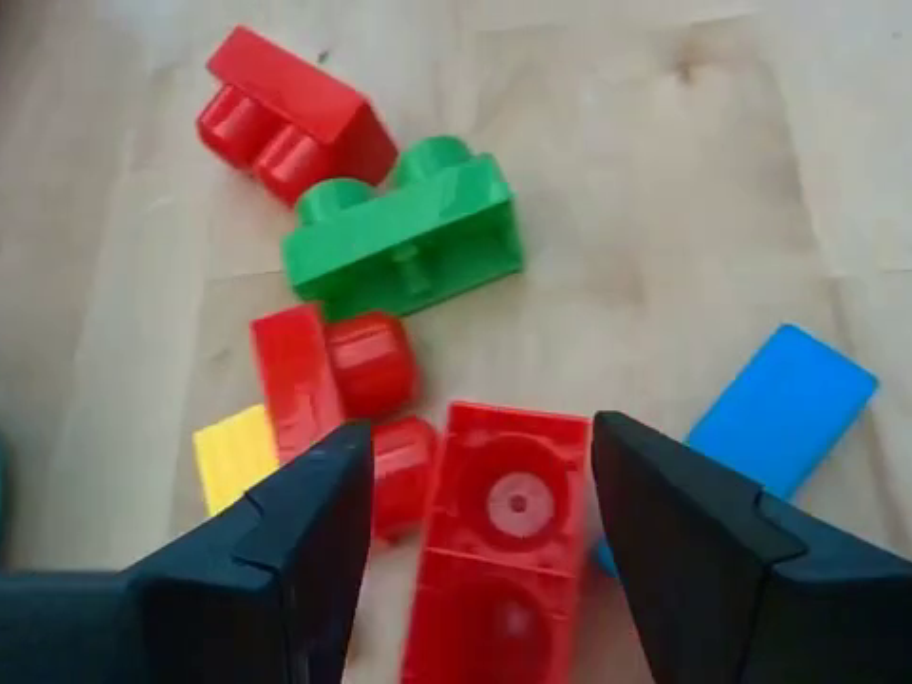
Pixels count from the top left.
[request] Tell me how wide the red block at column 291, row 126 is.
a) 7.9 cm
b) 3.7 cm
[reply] b
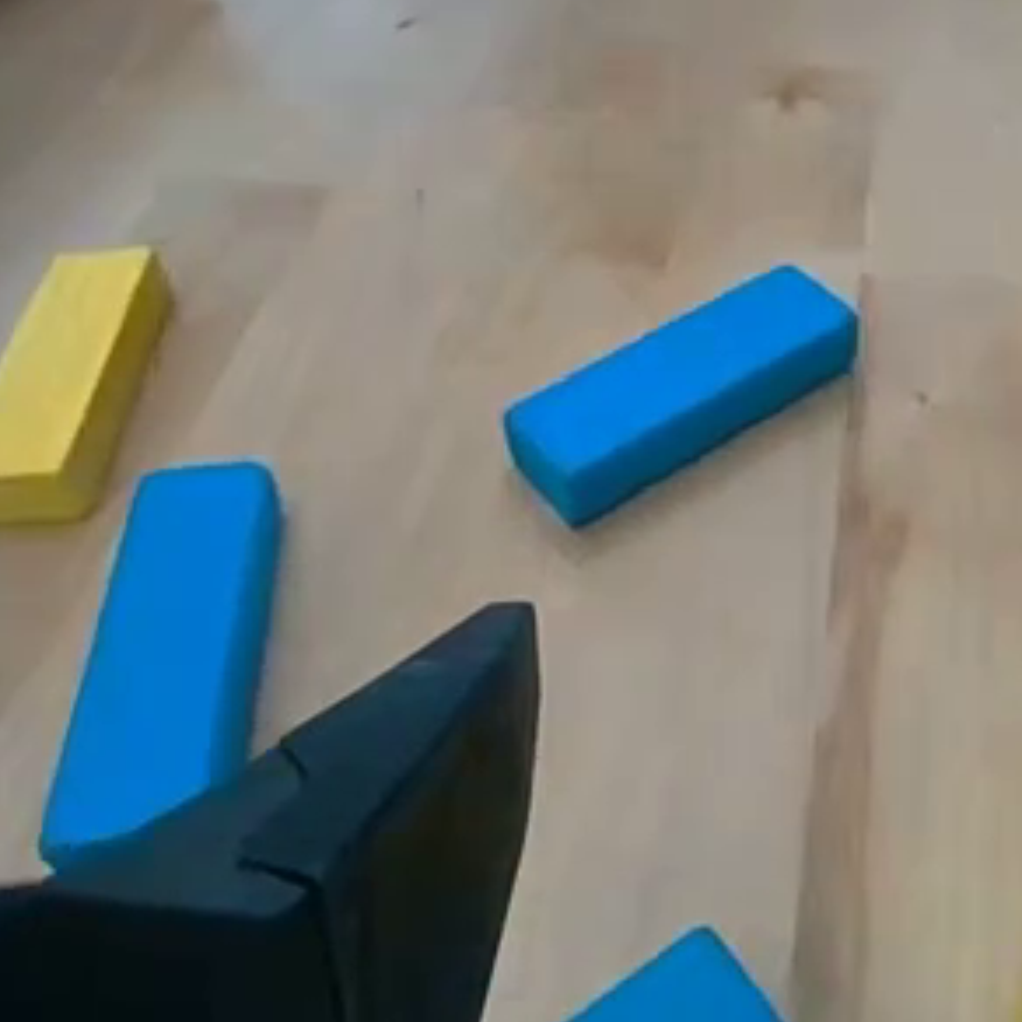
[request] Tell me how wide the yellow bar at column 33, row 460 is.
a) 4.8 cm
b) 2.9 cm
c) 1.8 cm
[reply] b
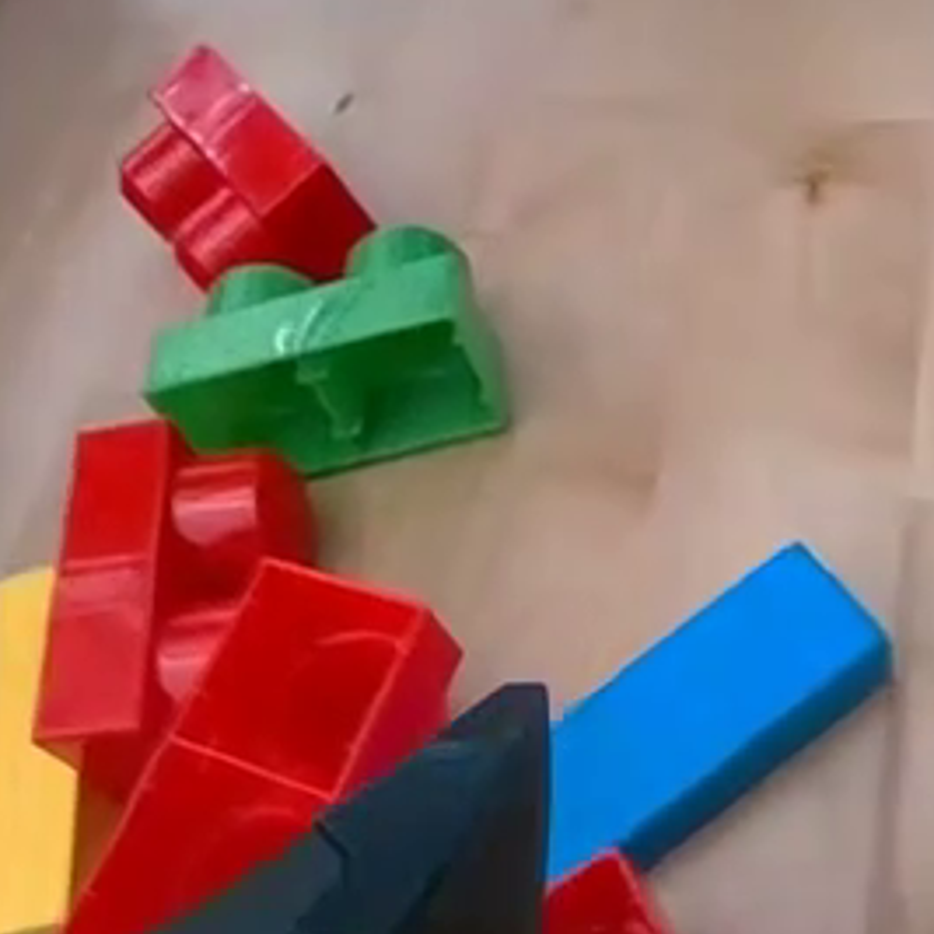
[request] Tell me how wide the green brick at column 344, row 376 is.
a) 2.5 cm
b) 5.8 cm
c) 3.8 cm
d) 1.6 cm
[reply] c
